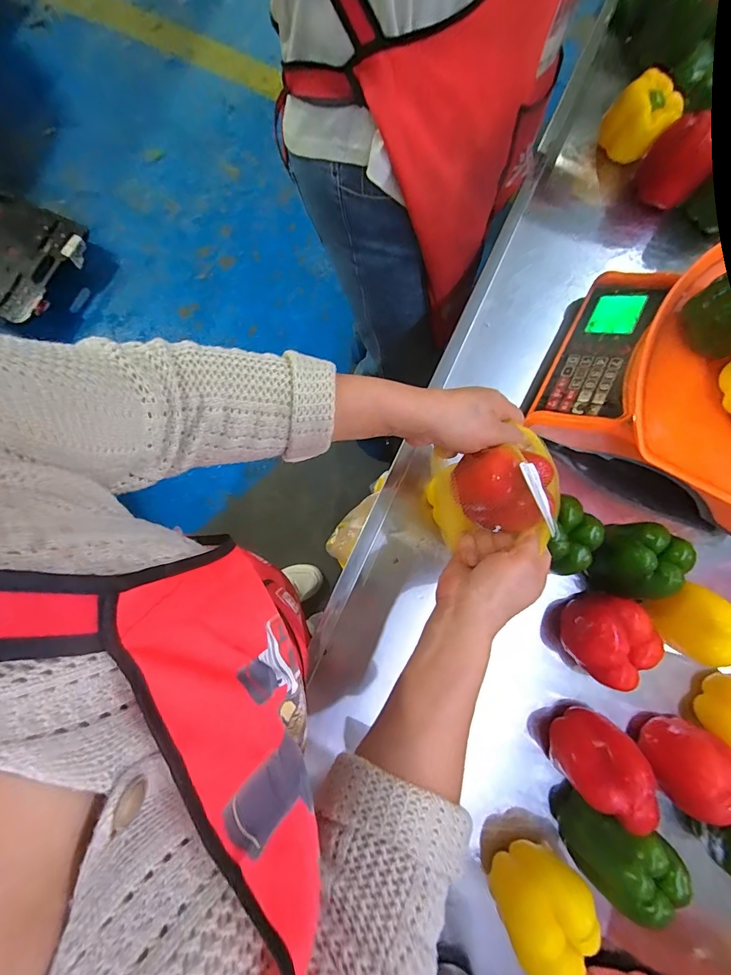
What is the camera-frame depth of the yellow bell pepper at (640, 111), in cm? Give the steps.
Edges: (672, 81), (603, 154)
Actual size across the view ≈ 14.0 cm
Apparent size = √((672 − 603)² + (154 − 81)²) = 100 px
Focal length ≈ 410 px
Depth = focal length × actual size / apparent size = 410 × 14.0 / 100 = 57.4 cm
